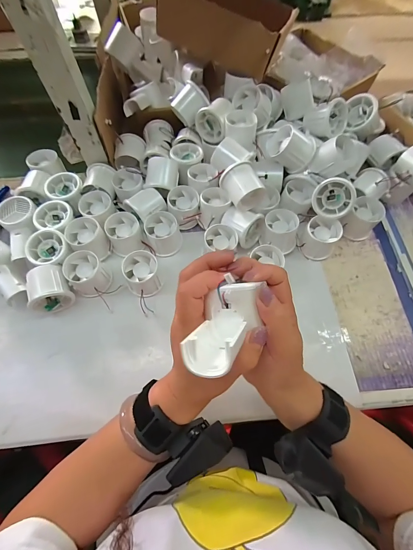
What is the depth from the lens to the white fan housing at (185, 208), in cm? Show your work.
Opposite edges: (183, 185), (183, 230)
Real size across the view: about 7.6 cm
Apparent size = 230 - 185 = 45 px
Focal length: about 270 px
Distance from the camera = focal length * real size / apparent size = 270 * 7.6 / 45 = 45.6 cm
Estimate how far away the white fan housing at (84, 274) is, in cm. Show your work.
Opposite edges: (69, 255), (102, 293)
Real size across the view: about 7.6 cm
Apparent size = sqrt((102 - 69)^2 + (293 - 255)^2) = 50 px
Distance from the camera = focal length * real size / apparent size = 270 * 7.6 / 50 = 41.0 cm
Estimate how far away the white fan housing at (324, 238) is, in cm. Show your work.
Opposite edges: (318, 216), (318, 261)
Real size across the view: about 7.2 cm
Apparent size = 261 - 216 = 45 px
Distance from the camera = focal length * real size / apparent size = 270 * 7.2 / 45 = 43.2 cm
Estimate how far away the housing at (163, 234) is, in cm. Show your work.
Opposite edges: (156, 212), (170, 256)
Real size across the view: about 7.5 cm
Apparent size = sqrt((170 - 156)^2 + (256 - 212)^2) = 46 px
Distance from the camera = focal length * real size / apparent size = 270 * 7.5 / 46 = 44.0 cm
